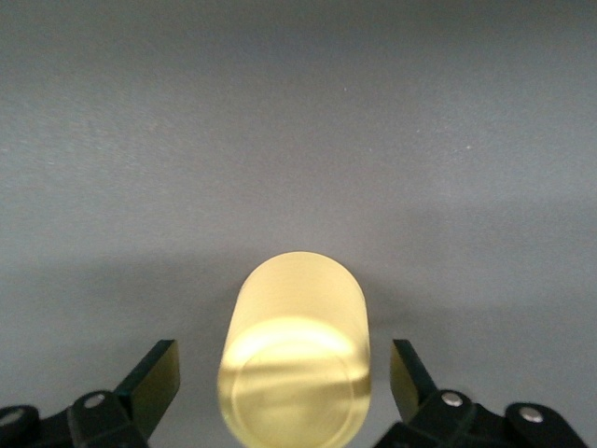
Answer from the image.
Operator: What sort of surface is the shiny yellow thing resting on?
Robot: A plain grey surface
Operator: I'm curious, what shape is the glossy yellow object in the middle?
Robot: It is a cylinder with rounded, circular ends.
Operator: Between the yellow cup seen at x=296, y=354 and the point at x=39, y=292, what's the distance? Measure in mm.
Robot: about 169 mm
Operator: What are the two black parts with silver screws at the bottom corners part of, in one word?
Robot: Gripper
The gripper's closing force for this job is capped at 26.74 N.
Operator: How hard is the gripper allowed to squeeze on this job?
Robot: Up to 26.74 N
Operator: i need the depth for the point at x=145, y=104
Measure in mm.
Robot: about 196 mm
